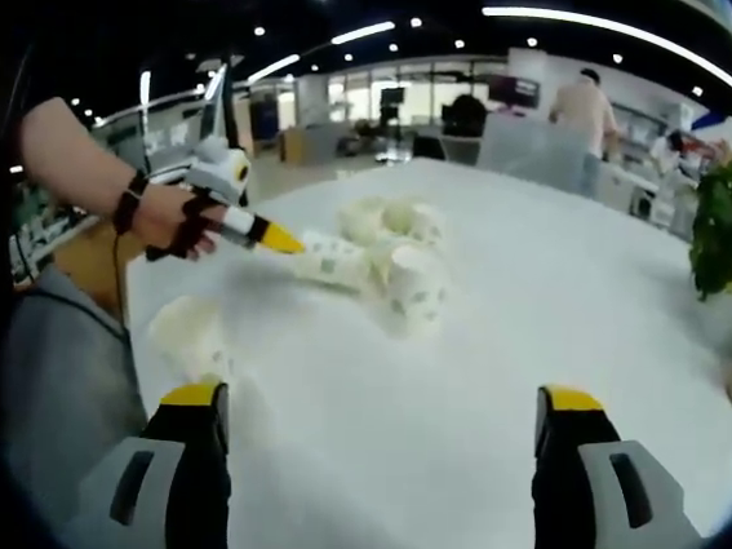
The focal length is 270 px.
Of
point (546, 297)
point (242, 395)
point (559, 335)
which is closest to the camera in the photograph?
point (242, 395)

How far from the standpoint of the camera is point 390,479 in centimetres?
15.7

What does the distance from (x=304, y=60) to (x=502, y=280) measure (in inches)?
256.63

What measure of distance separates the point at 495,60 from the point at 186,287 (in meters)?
5.819

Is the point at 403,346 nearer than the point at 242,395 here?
No

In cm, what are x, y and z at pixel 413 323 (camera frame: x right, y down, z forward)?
(4.8, 5.0, 27.0)

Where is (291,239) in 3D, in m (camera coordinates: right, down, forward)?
(-0.087, -0.040, 0.308)

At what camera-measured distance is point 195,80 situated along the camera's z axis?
3935mm

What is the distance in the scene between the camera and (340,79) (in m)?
4.862

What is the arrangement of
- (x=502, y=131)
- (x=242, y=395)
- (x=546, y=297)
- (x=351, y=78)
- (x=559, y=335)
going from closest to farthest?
(x=242, y=395) < (x=559, y=335) < (x=546, y=297) < (x=502, y=131) < (x=351, y=78)

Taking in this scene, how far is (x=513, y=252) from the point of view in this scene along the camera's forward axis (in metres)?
0.420

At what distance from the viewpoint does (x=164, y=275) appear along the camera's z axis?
409 millimetres

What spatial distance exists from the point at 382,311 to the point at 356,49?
629.0 cm

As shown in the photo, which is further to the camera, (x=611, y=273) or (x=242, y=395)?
(x=611, y=273)

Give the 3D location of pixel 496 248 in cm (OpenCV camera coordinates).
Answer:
(22.5, -4.4, 43.5)

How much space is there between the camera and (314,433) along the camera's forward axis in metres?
0.193

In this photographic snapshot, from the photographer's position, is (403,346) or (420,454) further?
(403,346)

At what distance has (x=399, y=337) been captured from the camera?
0.282 metres

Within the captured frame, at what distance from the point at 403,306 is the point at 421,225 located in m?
0.141

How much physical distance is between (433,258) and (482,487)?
21.0 cm

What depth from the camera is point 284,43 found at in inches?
147.54

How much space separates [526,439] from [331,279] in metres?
0.277

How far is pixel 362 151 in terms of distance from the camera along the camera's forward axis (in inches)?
200.99
